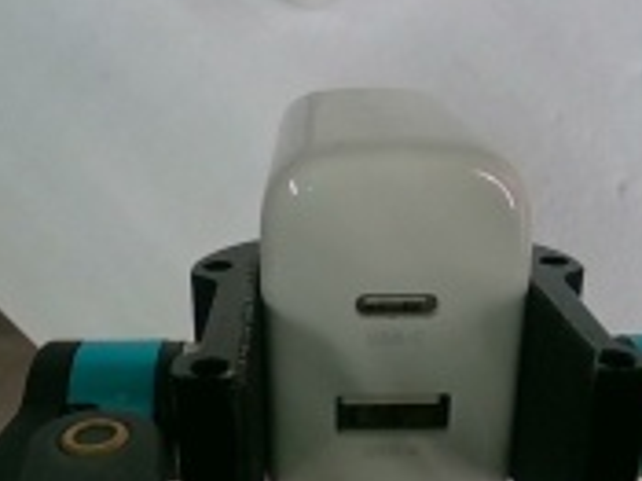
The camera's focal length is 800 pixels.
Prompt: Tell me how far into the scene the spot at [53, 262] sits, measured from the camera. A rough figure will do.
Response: roughly 25 cm

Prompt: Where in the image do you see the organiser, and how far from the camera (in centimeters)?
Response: I can't find the organiser in this picture.

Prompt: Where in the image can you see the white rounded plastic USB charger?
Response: [394, 317]

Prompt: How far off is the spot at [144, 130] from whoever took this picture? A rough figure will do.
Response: roughly 24 cm

